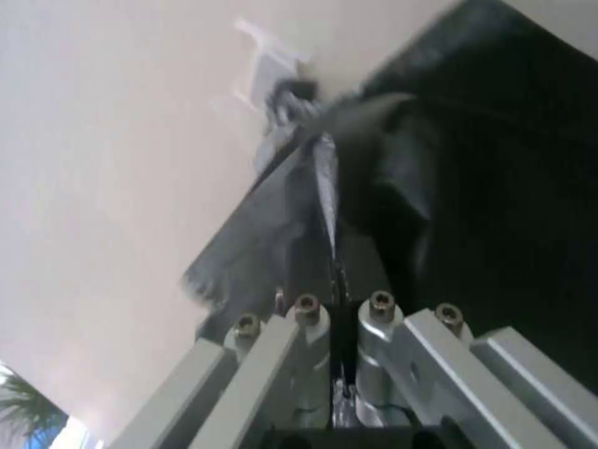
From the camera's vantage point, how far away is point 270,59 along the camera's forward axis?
1.070 ft

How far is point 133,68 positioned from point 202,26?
13.2 centimetres

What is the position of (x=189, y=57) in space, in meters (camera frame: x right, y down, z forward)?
(-0.138, -0.156, 0.373)

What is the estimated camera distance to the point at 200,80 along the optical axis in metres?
0.382

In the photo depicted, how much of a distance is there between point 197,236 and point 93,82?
0.230 meters

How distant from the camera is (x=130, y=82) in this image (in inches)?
16.70

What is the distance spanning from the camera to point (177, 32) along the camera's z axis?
362 millimetres

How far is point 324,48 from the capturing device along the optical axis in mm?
305

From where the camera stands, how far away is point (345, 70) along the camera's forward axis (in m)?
0.307

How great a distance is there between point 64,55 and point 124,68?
0.111 meters

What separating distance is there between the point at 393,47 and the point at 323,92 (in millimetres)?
79

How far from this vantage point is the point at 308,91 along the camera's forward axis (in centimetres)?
32.8

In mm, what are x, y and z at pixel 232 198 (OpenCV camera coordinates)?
(-100, -28, 449)

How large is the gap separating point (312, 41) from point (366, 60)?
2.25 inches

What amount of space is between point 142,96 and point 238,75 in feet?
0.543

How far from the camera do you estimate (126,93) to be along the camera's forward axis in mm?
436

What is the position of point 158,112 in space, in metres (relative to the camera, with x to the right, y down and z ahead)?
(-0.203, -0.120, 0.430)

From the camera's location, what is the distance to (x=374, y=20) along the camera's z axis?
0.275m
